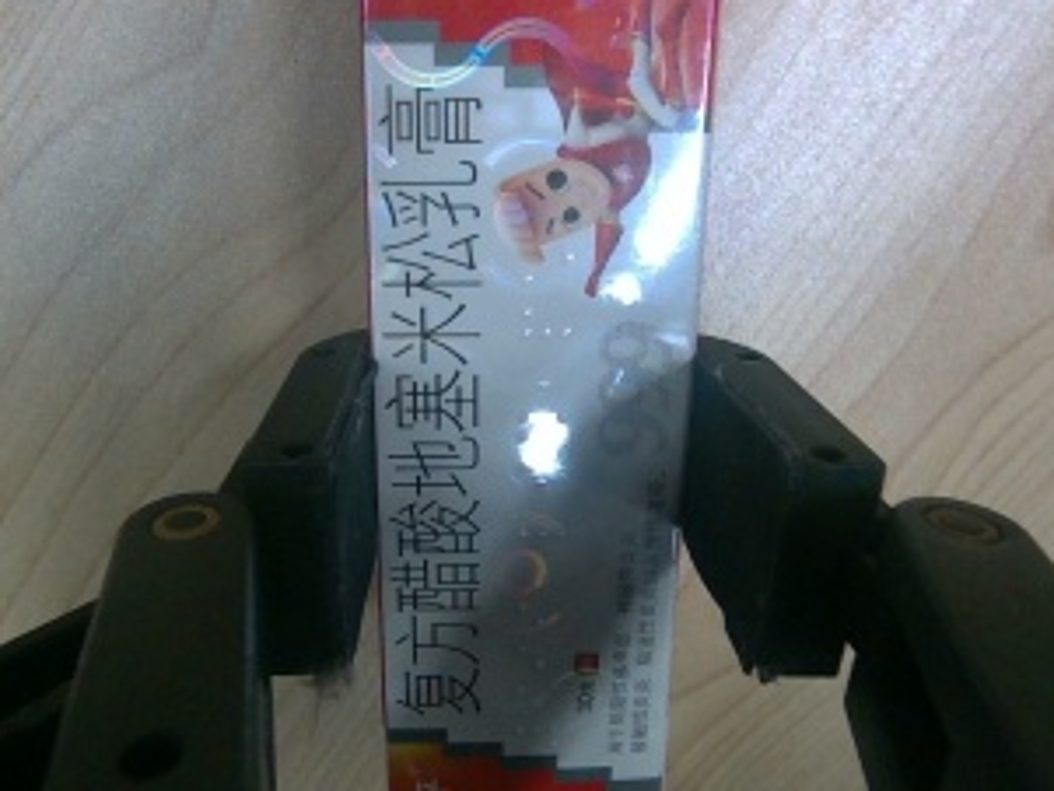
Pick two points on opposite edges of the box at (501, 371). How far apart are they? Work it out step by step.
Real size ~ 3.4 cm
Edge pixels: (379, 371), (684, 371)
Size in the image = 684 - 379 = 305 px
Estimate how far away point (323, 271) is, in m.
0.110
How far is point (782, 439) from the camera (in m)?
0.072
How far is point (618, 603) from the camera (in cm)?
9.0
